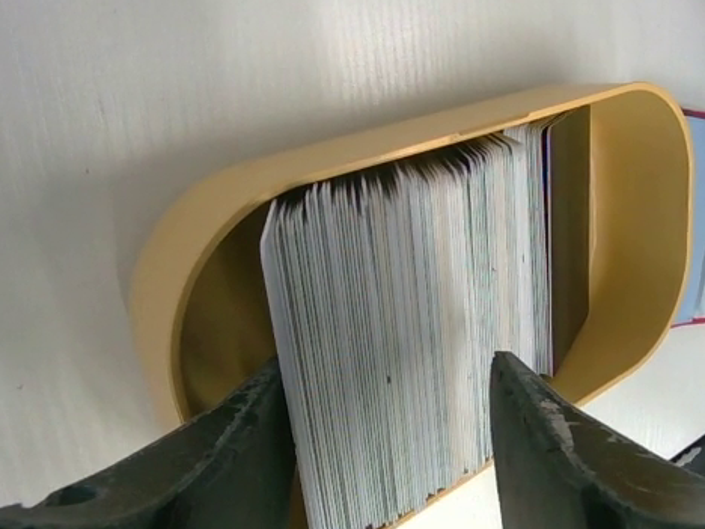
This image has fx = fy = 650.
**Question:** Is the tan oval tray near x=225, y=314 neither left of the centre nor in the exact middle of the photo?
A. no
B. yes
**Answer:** A

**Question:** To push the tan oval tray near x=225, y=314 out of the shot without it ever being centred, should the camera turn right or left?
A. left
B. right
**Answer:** B

